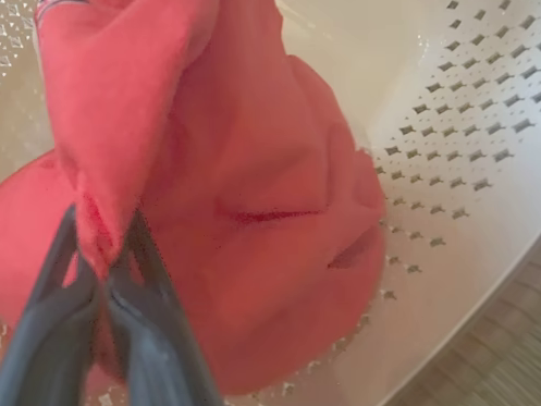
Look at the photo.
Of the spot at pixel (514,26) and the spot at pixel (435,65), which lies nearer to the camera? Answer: The spot at pixel (514,26)
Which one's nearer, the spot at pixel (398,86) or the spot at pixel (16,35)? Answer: The spot at pixel (16,35)
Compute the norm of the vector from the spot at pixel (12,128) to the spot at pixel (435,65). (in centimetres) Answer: 22.4 cm
